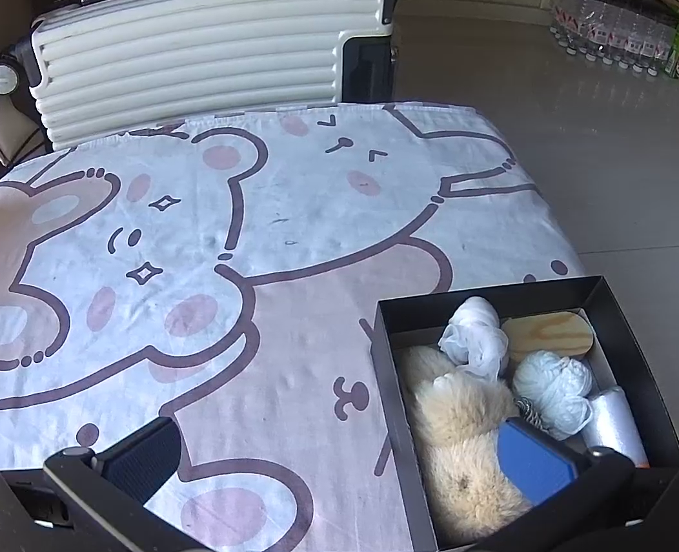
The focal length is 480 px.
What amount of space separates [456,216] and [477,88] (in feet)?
2.282

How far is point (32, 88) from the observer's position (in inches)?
20.03

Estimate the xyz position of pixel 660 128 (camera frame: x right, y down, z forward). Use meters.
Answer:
(0.836, -0.403, 1.015)

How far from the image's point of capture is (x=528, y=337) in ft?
1.226

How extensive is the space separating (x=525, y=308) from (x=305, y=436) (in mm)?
205

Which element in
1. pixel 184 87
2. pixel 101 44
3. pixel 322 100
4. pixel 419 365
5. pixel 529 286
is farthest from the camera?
pixel 322 100

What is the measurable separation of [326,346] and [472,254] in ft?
0.579

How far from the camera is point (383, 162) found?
554mm

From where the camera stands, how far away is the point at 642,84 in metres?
1.179

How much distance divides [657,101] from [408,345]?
1291 mm

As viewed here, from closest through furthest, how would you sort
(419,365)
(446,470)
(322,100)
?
1. (446,470)
2. (419,365)
3. (322,100)

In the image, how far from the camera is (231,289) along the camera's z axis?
1.415ft

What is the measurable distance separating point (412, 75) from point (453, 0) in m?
0.487

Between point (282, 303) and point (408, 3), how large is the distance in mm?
1260

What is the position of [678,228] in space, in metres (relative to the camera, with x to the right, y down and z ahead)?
(0.658, -0.105, 0.768)

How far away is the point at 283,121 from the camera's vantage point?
59.5 centimetres

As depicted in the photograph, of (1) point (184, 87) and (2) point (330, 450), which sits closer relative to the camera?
(2) point (330, 450)

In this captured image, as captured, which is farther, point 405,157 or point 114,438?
point 405,157

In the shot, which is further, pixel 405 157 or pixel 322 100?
pixel 322 100

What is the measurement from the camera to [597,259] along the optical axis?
703 mm

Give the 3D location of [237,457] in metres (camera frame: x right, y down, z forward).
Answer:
(-0.076, 0.133, 0.333)

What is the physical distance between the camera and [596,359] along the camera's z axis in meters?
0.373

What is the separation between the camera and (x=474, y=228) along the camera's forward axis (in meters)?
0.486
